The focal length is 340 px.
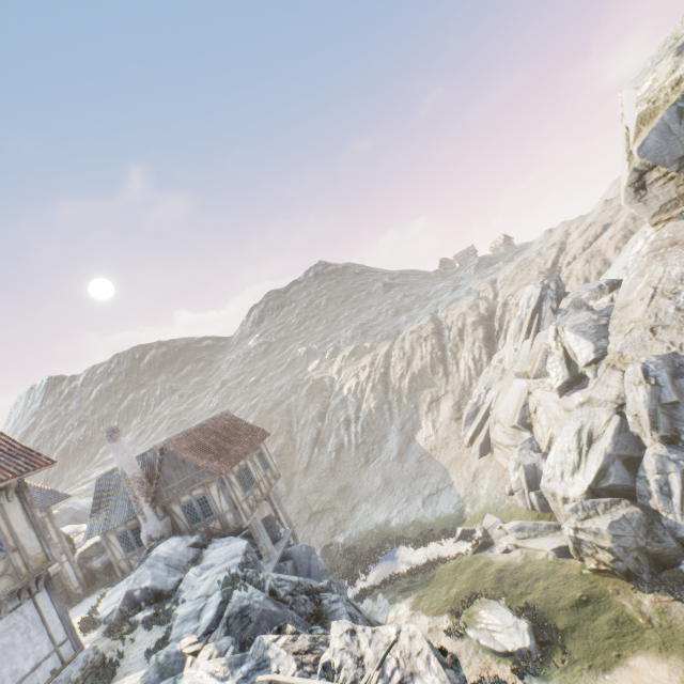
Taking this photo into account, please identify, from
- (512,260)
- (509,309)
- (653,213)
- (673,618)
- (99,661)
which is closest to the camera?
(99,661)

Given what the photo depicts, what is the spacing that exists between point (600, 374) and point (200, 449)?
2425 centimetres

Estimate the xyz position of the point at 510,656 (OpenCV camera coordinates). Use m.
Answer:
(6.60, 12.34, 13.41)

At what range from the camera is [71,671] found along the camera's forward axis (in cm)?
1063

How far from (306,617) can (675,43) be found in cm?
3025

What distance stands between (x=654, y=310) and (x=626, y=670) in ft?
53.8

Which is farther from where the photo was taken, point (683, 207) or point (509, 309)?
point (509, 309)

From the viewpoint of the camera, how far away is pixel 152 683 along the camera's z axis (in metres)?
8.80

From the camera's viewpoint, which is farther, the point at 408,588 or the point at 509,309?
the point at 509,309

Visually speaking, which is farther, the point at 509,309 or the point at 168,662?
the point at 509,309

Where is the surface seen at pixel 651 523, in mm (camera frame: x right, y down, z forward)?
(13549, 7933, 14977)

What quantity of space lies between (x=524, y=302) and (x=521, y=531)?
2052 cm

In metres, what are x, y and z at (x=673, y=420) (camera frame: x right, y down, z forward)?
(15.52, 3.67, 15.99)

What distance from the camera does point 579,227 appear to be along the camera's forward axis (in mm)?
52438

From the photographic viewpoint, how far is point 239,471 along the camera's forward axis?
20.4m

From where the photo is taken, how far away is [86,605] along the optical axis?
19016mm

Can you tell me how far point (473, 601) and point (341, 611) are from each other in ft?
24.5

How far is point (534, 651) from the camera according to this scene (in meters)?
13.0

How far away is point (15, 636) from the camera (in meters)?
10.1

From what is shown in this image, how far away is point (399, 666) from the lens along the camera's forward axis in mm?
5977

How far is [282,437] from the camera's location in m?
51.9

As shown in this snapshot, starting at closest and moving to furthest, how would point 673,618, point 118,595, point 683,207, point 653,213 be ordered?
point 673,618
point 118,595
point 683,207
point 653,213

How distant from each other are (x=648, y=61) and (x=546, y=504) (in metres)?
26.3
